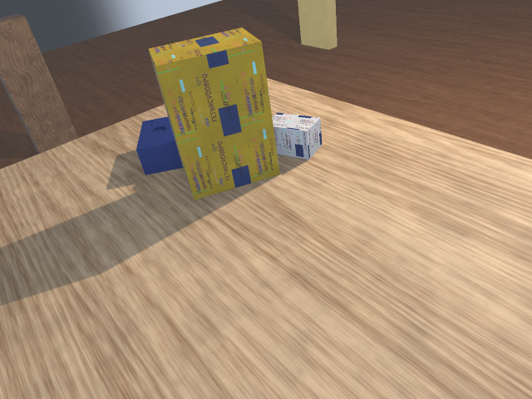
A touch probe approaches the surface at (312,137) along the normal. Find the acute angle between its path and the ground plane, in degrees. 0
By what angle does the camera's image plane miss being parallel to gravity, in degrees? 35
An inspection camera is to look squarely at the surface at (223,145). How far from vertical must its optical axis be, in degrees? 90
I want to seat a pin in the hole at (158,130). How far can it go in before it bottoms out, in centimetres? 0.6
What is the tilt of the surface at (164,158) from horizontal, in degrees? 90
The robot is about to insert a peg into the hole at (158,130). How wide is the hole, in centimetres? 3.4
